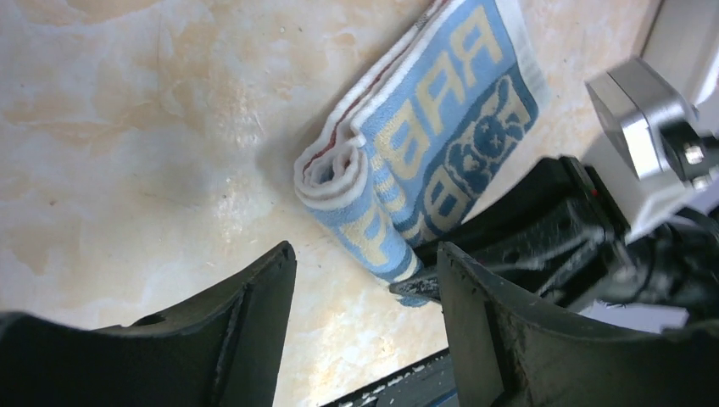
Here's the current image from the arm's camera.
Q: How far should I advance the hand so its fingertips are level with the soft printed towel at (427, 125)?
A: 103 mm
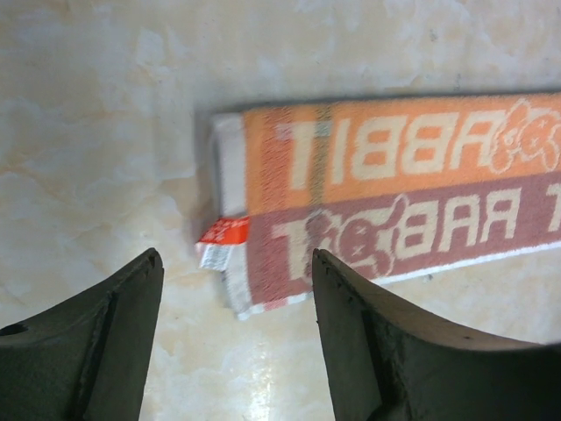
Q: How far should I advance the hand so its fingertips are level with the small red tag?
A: 52 mm
